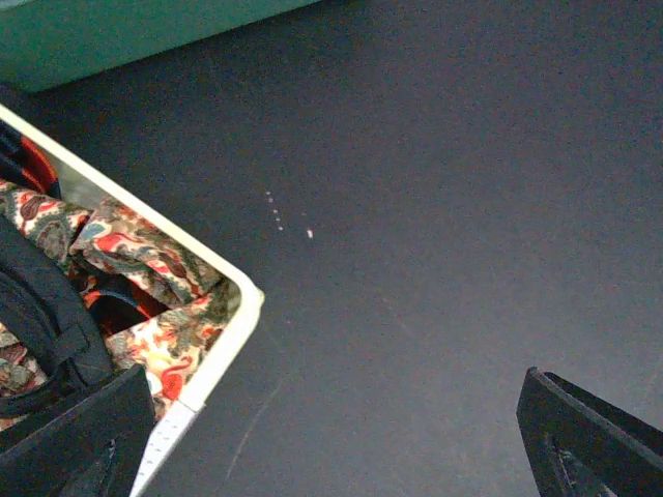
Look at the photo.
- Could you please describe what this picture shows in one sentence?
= A white-rimmed bin holding patterned and black fabric sits on a dark surface, with a green object at the top and two dark gripper fingers at the bottom.
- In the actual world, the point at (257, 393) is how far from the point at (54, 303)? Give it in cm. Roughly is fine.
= 13
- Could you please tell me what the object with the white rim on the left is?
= A storage bin
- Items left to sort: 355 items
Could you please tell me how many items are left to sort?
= 355 items
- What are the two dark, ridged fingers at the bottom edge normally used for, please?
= Gripping and holding objects
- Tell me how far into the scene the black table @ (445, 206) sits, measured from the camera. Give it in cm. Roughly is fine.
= 28
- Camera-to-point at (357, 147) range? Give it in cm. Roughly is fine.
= 29
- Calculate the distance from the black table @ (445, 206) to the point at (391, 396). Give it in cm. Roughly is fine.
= 13
